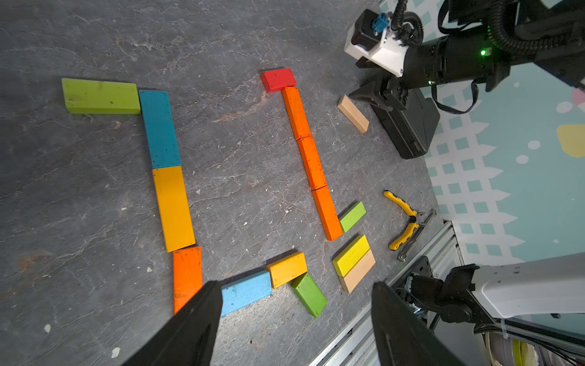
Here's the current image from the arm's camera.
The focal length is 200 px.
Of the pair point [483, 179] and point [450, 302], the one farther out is point [483, 179].
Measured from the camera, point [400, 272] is 18.4 inches away.
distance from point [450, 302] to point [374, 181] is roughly 9.8 inches
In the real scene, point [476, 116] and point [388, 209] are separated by 14.4 inches, point to point.
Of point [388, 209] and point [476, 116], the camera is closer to point [388, 209].
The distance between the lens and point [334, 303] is 13.8 inches.
